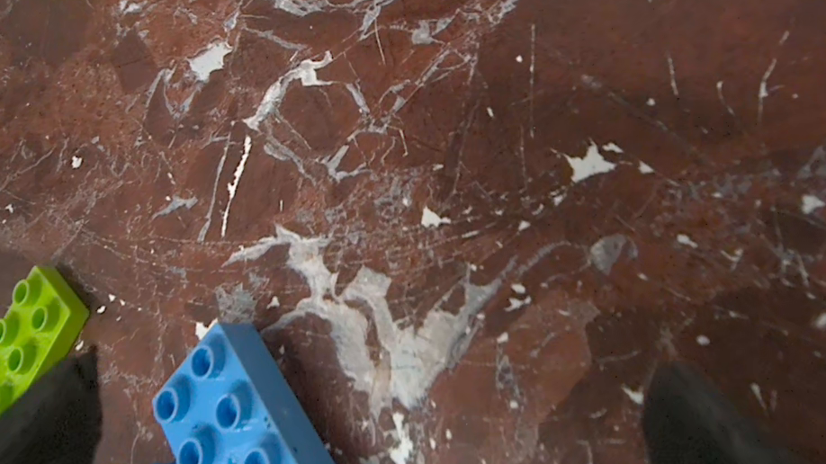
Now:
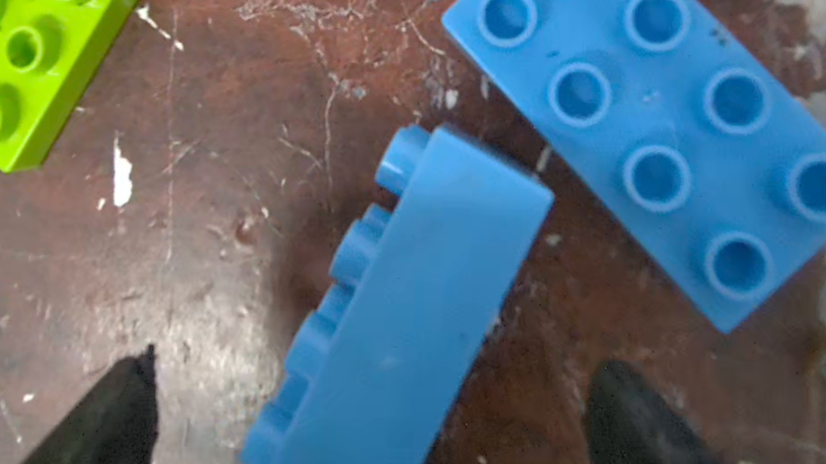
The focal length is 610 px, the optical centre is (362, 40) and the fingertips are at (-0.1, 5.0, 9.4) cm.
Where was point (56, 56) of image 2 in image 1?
[1, 407]
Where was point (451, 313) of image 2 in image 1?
out of view
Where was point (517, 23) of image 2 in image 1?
[169, 410]
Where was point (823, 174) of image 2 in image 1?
out of view
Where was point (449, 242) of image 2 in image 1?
out of view
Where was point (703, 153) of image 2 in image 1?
out of view
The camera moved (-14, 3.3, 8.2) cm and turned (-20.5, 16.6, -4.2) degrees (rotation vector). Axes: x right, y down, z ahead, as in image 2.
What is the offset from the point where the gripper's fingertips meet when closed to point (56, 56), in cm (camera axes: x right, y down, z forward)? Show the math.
In image 1: (1, 407)
Lens distortion: small
With the camera's turn undone = (1, 407) rotated by (20.5, -16.6, 4.2) degrees = (-236, 169)
Disparity in x = -236 − 56 = -292 px
Pixels from centre = -236 − 362 = -598 px
Depth = (focal length × move right − pixels from centre × move ahead) ÷ disparity = (610 × (-14) − (-598) × 8.2) ÷ (-292) = (-8540 − (-4903.6)) ÷ (-292) = -3636.4 ÷ (-292) = 12.5 cm
Right of the camera = (x − centre x) × depth ÷ focal length = (56 − 362) × 12.5 ÷ 610 = -6.3 cm
Down from the camera = (y − centre y) × depth ÷ focal length = (56 − 40) × 12.5 ÷ 610 = 0.3 cm
Offset = (right, down, depth) − fingertips = (-6.3, 0.3, 12.5) − (-0.1, 5.0, 9.4) = (-6.2, -4.7, 3.1) cm
Between the fingers? no
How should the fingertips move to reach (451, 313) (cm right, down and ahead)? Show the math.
In image 1: out of view, so can't triangulate
Estimated depth ≈ 8.9 cm
Right of the camera ≈ 1.3 cm
Down from the camera ≈ 3.7 cm
Offset = (right, down, depth) − fingertips = (1.3, 3.7, 8.9) − (-0.1, 5.0, 9.4) = (1.4, -1.3, -0.5) cm
Between the fingers? maybe
